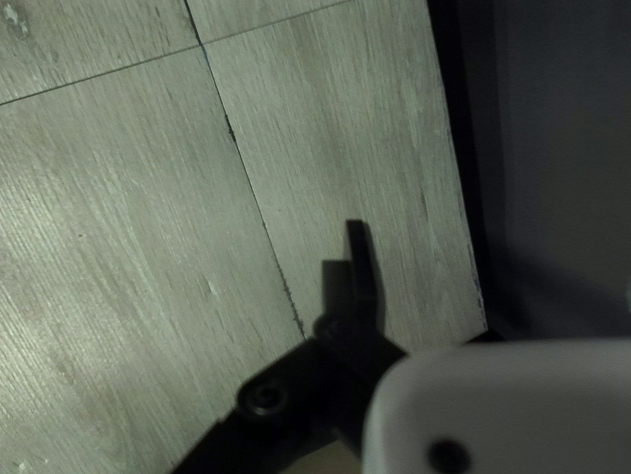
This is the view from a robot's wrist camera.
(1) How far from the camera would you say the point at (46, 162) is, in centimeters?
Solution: approx. 29.3 cm
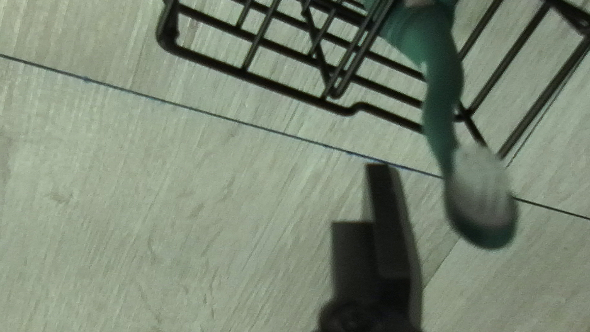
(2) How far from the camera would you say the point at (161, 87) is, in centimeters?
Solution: approx. 31.3 cm
